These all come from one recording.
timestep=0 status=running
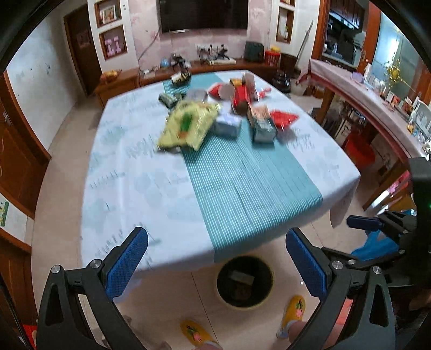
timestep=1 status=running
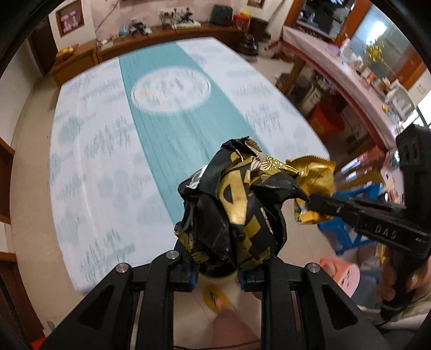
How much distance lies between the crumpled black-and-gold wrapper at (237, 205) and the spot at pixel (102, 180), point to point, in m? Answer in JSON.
{"estimate_m": 0.290}

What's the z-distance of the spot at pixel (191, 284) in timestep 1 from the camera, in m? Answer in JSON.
{"estimate_m": 0.067}

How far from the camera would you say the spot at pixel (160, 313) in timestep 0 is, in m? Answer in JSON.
{"estimate_m": 0.627}

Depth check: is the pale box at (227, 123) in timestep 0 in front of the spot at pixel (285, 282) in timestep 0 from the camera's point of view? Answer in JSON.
{"estimate": true}

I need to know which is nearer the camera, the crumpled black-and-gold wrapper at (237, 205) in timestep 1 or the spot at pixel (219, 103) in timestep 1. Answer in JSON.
{"estimate": "crumpled black-and-gold wrapper at (237, 205) in timestep 1"}

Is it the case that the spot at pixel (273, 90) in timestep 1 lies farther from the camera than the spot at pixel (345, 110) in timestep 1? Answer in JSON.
{"estimate": false}

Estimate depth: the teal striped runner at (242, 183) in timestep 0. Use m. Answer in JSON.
{"estimate_m": 0.296}

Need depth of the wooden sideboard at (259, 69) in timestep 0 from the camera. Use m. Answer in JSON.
{"estimate_m": 1.700}

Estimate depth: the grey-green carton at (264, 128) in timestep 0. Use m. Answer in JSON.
{"estimate_m": 0.333}

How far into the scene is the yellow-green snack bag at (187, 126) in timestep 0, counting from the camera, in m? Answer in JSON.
{"estimate_m": 0.334}

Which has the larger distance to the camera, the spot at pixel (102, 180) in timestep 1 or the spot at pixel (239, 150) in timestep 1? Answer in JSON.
{"estimate": "spot at pixel (102, 180) in timestep 1"}

